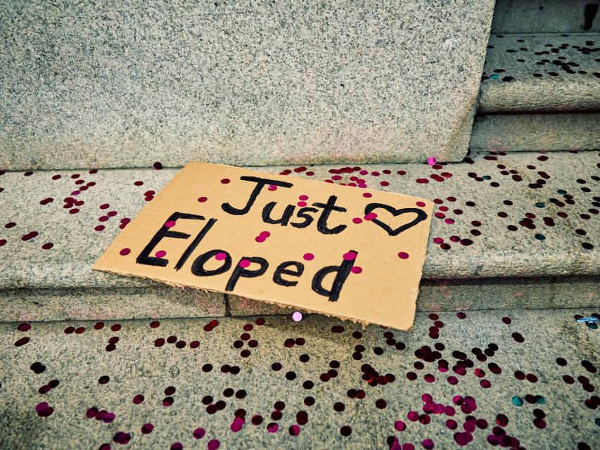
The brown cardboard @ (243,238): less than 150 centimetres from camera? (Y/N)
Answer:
Y
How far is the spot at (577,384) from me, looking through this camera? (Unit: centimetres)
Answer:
approx. 78.8 centimetres
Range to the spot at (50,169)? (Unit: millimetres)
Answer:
approx. 1071 millimetres
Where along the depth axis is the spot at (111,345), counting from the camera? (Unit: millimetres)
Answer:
approx. 863 millimetres
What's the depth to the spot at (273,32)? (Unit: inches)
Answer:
approx. 36.4 inches
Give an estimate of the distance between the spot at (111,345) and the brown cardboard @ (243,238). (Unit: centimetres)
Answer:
approx. 25.6 centimetres
